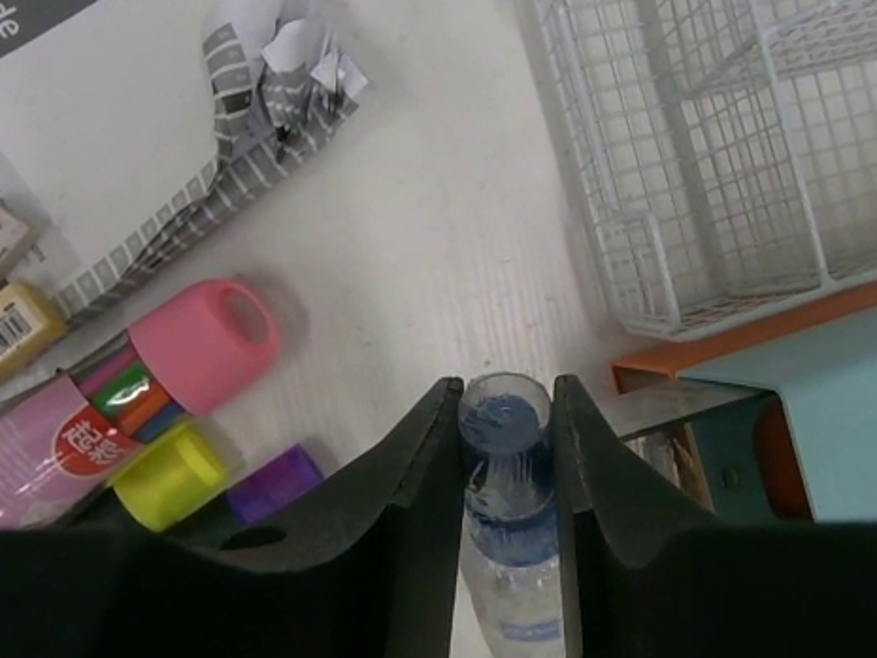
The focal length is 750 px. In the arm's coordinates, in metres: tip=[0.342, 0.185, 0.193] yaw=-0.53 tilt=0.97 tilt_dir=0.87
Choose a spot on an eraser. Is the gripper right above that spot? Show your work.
Eraser: pixel (16, 325)
Where the gripper would land: (511, 393)
Offset right in the image ≈ -0.144 m
Offset up in the image ≈ 0.020 m
Image right, in the arm's axes = (cos(yaw), sin(yaw)) = (cos(-0.53), sin(-0.53)) = (0.863, -0.506)
Image up, in the arm's axes = (-sin(yaw), cos(yaw)) = (0.506, 0.863)
Move = offset right × image right + offset up × image up = -0.144 × (0.863, -0.506) + 0.020 × (0.506, 0.863) = (-0.114, 0.090) m
New position = tip + move = (0.342, 0.185) + (-0.114, 0.090) = (0.228, 0.275) m
Distance to move = √((-0.114)² + 0.090²) = 0.145 m
Lined up (within 0.02 m)? 0.145 ≥ 0.02, so no
